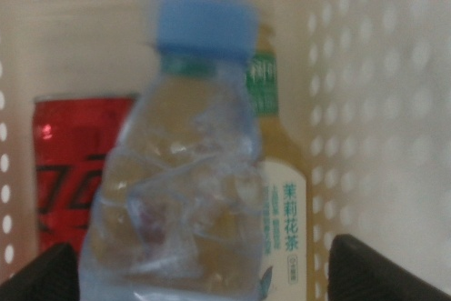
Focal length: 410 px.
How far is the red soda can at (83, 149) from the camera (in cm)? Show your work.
Physical span ≈ 6.2 cm
Edge pixels: (82, 99), (86, 229)
Span in pixels = √((86 − 82)² + (229 − 99)²) = 130 px
Distance = focal length × physical span ÷ span in pixels = 410 × 6.2 ÷ 130 = 19.6 cm
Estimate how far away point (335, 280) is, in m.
0.114
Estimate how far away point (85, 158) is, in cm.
19.7
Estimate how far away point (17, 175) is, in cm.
22.6
